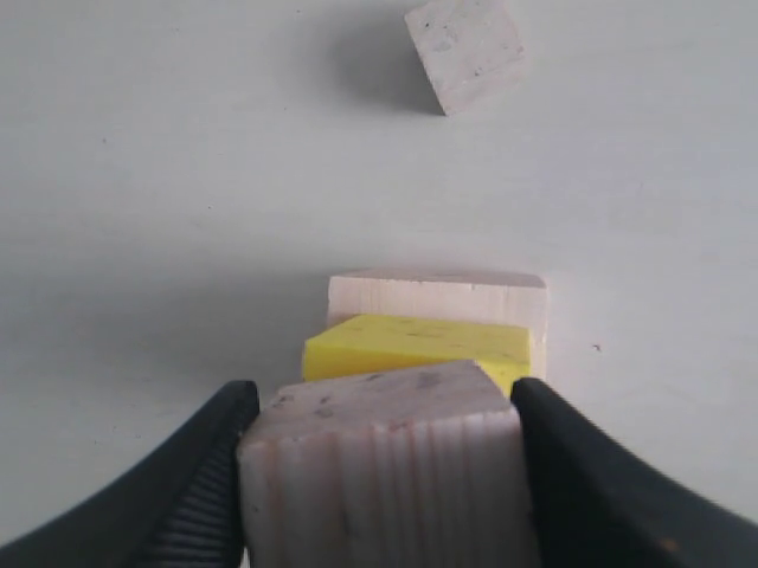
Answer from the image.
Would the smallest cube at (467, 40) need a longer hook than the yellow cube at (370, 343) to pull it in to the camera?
yes
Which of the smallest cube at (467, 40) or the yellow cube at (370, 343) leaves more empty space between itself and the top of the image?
the yellow cube
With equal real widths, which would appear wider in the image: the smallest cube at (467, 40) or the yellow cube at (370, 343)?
the yellow cube
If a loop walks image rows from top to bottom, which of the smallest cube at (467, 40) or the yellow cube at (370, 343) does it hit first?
the smallest cube
